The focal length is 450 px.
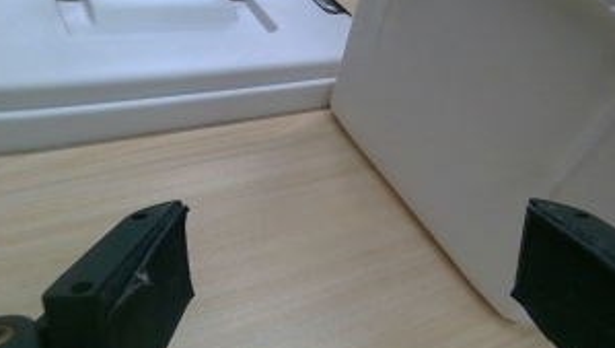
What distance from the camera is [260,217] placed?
0.19m

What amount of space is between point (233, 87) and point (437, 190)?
0.358ft

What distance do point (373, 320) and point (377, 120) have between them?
9.6cm

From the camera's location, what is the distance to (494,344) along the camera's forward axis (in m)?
0.17

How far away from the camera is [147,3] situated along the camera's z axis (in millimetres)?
246

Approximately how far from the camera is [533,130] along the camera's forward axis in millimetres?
154

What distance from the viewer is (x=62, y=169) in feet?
0.60

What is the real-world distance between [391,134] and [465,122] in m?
0.04

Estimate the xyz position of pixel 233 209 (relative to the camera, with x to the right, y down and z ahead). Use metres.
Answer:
(-0.032, 0.015, 0.192)

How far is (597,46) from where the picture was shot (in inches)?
5.24

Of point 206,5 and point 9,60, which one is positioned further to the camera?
point 206,5

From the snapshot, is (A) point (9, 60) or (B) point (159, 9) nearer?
(A) point (9, 60)

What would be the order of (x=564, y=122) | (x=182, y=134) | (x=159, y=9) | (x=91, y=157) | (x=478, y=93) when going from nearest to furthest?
(x=564, y=122) < (x=478, y=93) < (x=91, y=157) < (x=182, y=134) < (x=159, y=9)

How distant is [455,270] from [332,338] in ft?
0.23

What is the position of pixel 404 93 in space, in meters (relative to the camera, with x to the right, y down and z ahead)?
(0.043, -0.036, 0.201)

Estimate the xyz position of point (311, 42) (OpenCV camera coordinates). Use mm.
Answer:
(2, -73, 254)

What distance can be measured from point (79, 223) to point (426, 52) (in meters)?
0.15

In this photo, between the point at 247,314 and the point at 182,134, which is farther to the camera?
the point at 182,134

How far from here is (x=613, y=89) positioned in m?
0.13

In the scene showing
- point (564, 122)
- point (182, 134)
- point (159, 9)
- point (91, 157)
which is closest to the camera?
point (564, 122)

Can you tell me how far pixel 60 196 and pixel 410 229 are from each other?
0.491ft

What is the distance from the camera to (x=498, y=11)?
0.16 metres

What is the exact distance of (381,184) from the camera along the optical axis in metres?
0.23
